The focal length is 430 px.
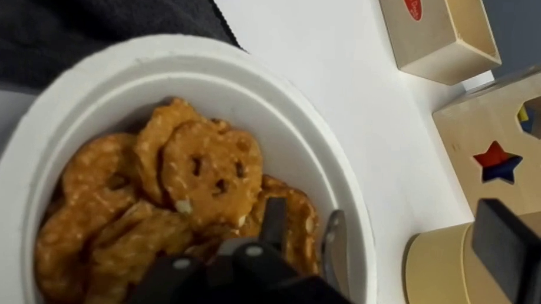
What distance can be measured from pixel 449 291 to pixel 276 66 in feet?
0.634

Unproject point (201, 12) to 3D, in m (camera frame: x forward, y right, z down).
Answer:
(0.247, -0.038, -0.077)

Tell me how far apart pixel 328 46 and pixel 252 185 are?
184mm

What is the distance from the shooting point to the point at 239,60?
0.567ft

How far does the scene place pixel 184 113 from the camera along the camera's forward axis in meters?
0.169

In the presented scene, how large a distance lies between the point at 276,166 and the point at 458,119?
0.291m

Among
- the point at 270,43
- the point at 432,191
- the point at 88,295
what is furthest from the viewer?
the point at 432,191

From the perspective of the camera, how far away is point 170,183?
6.16 inches

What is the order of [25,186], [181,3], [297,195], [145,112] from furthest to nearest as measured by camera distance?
1. [181,3]
2. [297,195]
3. [145,112]
4. [25,186]

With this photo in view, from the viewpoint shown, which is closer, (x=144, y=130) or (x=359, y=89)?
(x=144, y=130)

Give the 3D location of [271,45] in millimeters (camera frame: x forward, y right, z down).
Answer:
(293, 1, -71)

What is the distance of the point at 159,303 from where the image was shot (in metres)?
0.097

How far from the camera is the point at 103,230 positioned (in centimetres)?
14.6

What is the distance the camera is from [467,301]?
0.277 meters

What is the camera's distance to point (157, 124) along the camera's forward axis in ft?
0.516

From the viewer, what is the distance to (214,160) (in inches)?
6.99

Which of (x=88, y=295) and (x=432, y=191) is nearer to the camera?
(x=88, y=295)

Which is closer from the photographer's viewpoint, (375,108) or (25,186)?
(25,186)

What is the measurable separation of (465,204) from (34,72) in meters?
0.408

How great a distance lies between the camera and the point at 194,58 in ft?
0.522

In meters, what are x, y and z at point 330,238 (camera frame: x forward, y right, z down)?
(0.201, 0.028, 0.041)

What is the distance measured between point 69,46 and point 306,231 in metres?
0.124

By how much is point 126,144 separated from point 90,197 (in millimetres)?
22
